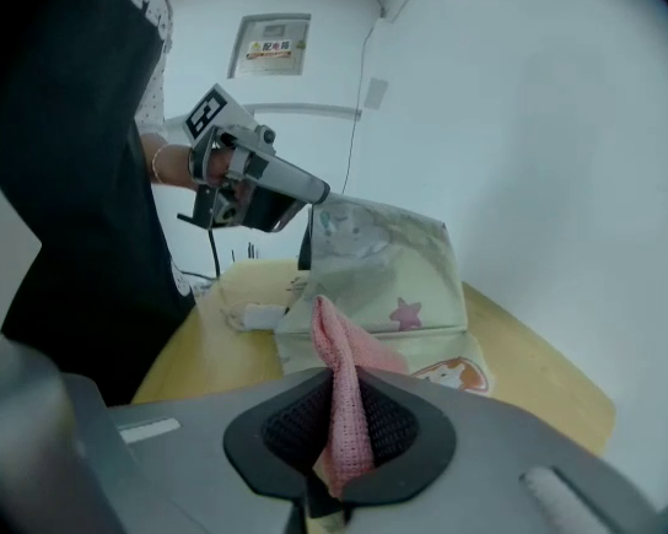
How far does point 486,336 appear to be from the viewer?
25.1 cm

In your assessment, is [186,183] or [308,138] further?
[308,138]

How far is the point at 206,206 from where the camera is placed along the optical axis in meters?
0.19

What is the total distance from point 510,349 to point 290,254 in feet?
4.25

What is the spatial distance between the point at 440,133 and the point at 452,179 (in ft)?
0.60

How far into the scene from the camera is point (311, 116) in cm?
99.5

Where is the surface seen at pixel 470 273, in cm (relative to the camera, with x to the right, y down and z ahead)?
(36.3, 1.3, 42.2)

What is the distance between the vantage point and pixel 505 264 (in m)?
0.32

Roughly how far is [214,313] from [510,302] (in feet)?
1.94

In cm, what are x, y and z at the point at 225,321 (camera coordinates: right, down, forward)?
(-17.8, 8.6, 27.3)

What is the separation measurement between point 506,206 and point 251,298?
1.863 feet

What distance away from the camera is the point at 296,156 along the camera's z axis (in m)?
1.09

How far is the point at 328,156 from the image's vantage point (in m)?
1.11

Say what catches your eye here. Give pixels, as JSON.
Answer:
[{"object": "storage bag", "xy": [397, 275]}, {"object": "cloth", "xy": [335, 336]}, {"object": "table", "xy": [538, 373]}, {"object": "cord", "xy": [262, 317]}]

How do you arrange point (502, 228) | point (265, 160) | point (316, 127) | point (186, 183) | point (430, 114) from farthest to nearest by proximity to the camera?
point (316, 127) > point (430, 114) > point (502, 228) > point (186, 183) > point (265, 160)

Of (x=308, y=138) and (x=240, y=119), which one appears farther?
(x=308, y=138)

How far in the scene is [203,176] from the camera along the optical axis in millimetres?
158

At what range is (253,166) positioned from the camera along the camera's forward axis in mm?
161
